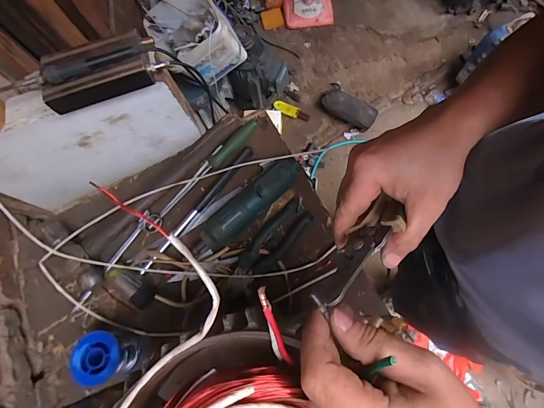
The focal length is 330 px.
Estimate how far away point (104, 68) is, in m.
0.465
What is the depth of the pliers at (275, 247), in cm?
52.1
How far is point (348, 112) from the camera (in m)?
1.433
